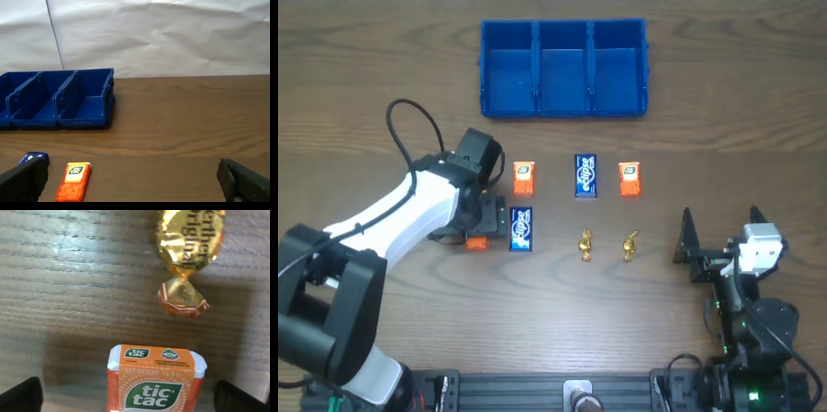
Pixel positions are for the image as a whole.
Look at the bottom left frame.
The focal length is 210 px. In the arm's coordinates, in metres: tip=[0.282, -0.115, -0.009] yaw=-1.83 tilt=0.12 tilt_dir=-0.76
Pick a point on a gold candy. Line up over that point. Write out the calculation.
Gold candy: pixel (187, 235)
Spot straight below the gripper: (124, 392)
Gap right in the image ≈ 0.021 m
Gap up in the image ≈ 0.068 m
Image right, in the arm's axes = (cos(yaw), sin(yaw)) = (cos(-1.83), sin(-1.83)) = (-0.256, -0.967)
Image up, in the arm's axes = (-sin(yaw), cos(yaw)) = (0.967, -0.256)
Move = gap right × image right + gap up × image up = 0.021 × (-0.256, -0.967) + 0.068 × (0.967, -0.256) = (0.060, -0.038) m
Goal = tip + move = (0.282, -0.115) + (0.060, -0.038) = (0.342, -0.153) m
Length of the move = √(0.060² + (-0.038)²) = 0.071 m
Lined up before the move (within 0.02 m)? 0.071 ≥ 0.02, so no
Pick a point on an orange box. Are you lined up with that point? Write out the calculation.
Orange box: pixel (155, 382)
Spot straight below the gripper: (124, 392)
Gap right in the image ≈ 0.012 m
Gap up in the image ≈ 0.014 m
Image right, in the arm's axes = (cos(yaw), sin(yaw)) = (cos(-1.83), sin(-1.83)) = (-0.256, -0.967)
Image up, in the arm's axes = (-sin(yaw), cos(yaw)) = (0.967, -0.256)
Move = gap right × image right + gap up × image up = 0.012 × (-0.256, -0.967) + 0.014 × (0.967, -0.256) = (0.010, -0.015) m
Goal = tip + move = (0.282, -0.115) + (0.010, -0.015) = (0.292, -0.130) m
Length of the move = √(0.010² + (-0.015)²) = 0.018 m
Lined up (within 0.02 m)? 0.018 < 0.02, so yes
